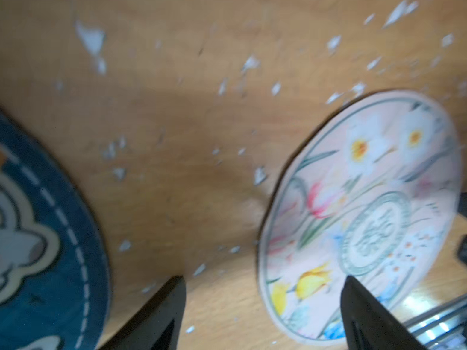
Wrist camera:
The gripper, to aim squarely at the blue-rimmed cartoon coaster @ column 37, row 275, must move in the image up.
The distance between the camera and the blue-rimmed cartoon coaster @ column 37, row 275 comes out to 7.4 cm.
